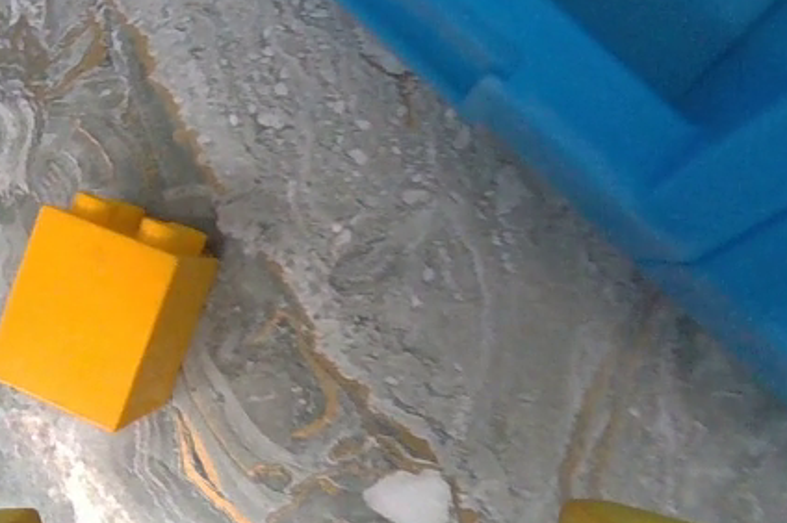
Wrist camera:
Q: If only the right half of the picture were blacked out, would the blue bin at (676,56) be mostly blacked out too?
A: yes
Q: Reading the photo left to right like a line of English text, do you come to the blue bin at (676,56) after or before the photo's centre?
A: after
